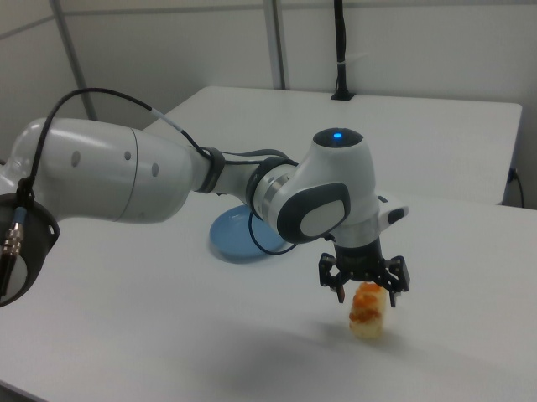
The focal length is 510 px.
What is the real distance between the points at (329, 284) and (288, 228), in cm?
25.3
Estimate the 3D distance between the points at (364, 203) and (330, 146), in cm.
10.8
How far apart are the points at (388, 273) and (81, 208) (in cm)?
53.0
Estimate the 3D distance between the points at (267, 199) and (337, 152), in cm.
11.7
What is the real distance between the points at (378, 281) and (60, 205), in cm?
52.8
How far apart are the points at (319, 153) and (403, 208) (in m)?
0.19
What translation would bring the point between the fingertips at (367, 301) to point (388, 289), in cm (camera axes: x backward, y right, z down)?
5.3, 2.4, -3.0
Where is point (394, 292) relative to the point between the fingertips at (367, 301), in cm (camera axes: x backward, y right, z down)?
5.3, 3.5, -2.5
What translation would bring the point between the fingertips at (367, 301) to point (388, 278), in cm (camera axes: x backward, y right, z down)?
4.1, 2.8, -4.7
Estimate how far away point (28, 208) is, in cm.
48.4
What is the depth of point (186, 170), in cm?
58.9
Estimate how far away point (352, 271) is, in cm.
84.8
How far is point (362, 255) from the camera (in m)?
0.80
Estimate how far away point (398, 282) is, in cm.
84.0
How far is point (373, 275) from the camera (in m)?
0.84
